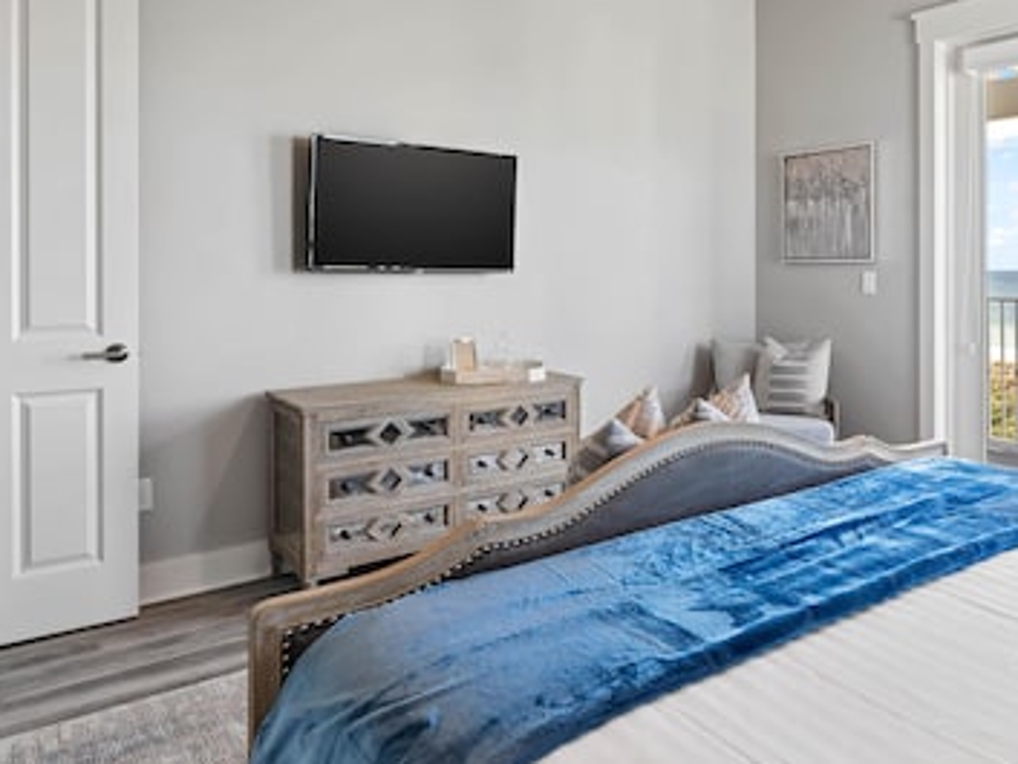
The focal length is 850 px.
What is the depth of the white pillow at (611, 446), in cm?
200.2
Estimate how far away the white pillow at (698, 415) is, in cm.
211.1
